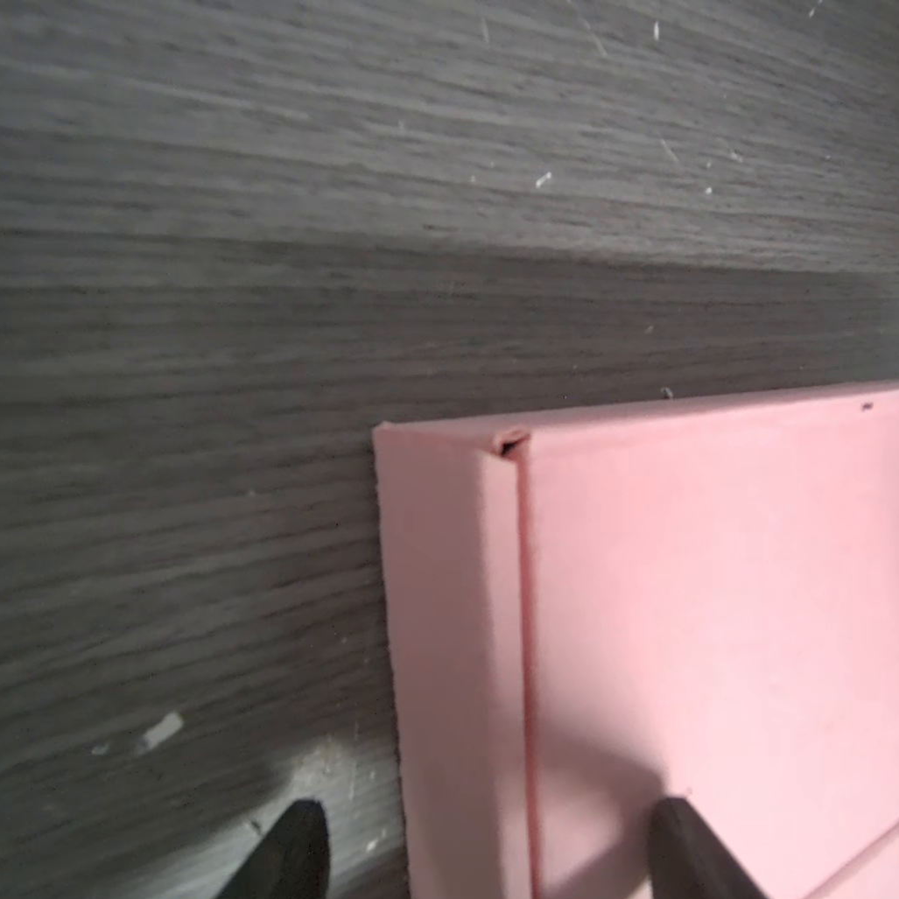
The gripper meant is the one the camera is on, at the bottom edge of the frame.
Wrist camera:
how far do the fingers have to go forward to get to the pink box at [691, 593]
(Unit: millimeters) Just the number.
13
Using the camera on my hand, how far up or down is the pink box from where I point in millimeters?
up 36
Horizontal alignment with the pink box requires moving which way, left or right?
right
